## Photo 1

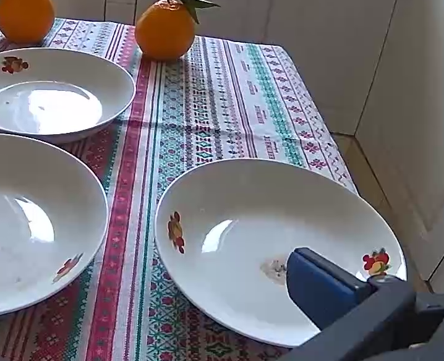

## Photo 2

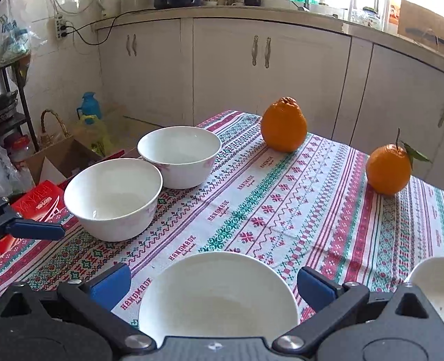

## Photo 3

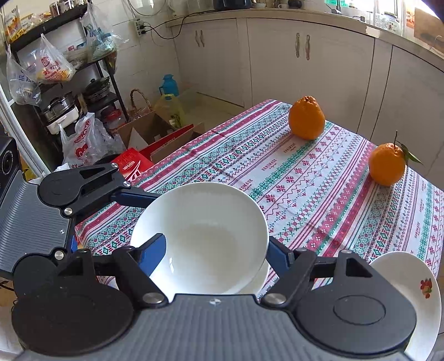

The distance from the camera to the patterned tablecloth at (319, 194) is 0.314 m.
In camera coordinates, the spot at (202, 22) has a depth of 1.125 m.
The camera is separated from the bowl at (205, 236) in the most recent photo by 0.168 m.
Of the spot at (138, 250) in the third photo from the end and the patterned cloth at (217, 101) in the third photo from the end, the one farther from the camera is the patterned cloth at (217, 101) in the third photo from the end.
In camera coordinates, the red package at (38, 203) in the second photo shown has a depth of 0.510 m.
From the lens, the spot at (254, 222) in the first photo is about 0.360 m away.
